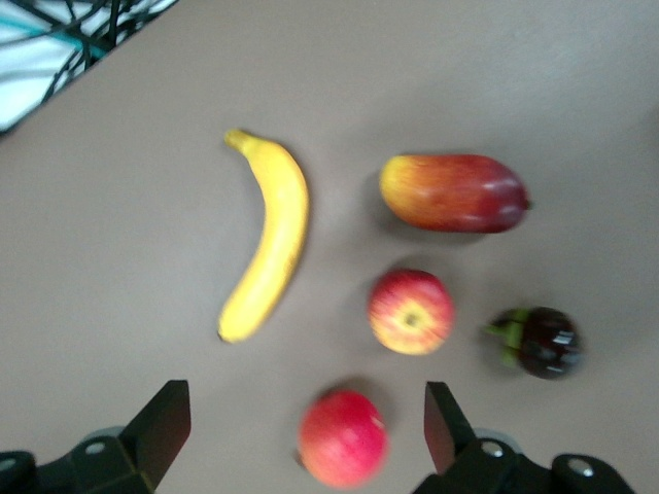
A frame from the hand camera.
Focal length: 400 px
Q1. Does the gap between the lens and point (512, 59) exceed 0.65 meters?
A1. No.

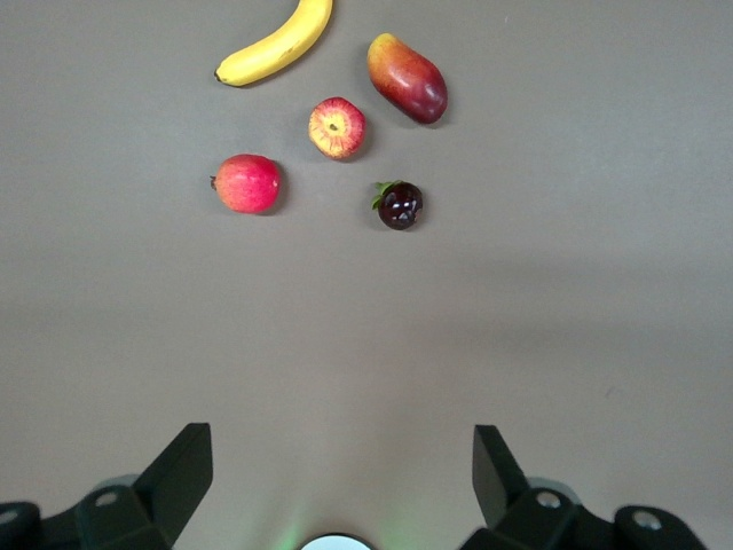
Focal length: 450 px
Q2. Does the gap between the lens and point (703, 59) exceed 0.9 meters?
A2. No.

